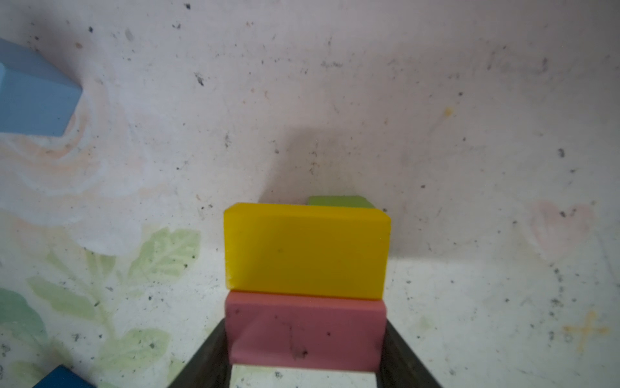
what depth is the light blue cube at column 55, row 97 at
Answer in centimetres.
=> 10.6cm
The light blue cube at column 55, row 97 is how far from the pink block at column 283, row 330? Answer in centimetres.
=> 14.9cm
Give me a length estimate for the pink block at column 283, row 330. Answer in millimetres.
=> 58mm
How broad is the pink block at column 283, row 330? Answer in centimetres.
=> 2.6cm
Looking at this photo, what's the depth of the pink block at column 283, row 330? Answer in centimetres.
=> 8.0cm
